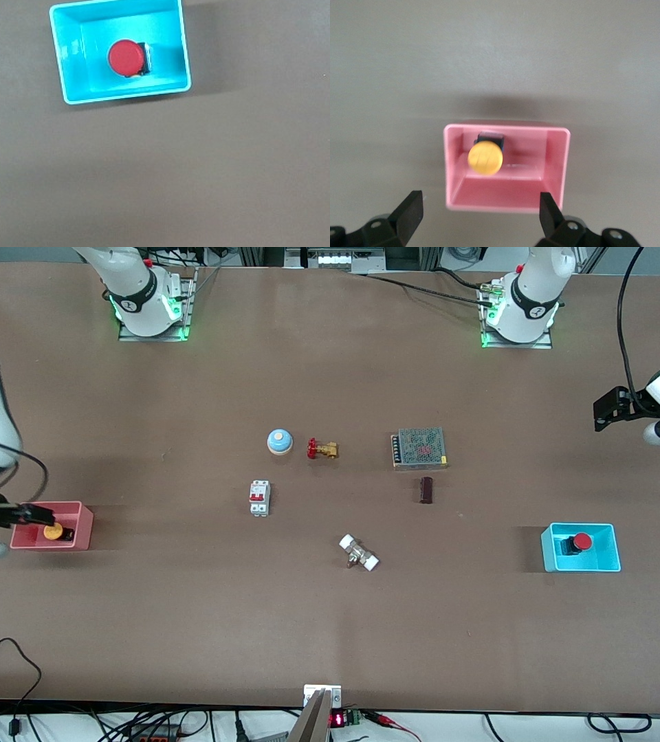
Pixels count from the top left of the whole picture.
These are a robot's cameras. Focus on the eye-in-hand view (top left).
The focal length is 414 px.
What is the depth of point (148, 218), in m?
0.553
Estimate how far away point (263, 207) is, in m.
0.547
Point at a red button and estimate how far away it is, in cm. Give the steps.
Position in the image: (125, 57)
Endpoints: (128, 39), (128, 77)
Apparent span = 77 - 39 = 38 px
Physical span ≈ 3.9 cm
Depth = focal length · physical span / apparent span = 414 · 3.9 / 38 = 42.5 cm
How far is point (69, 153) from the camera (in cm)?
54.1
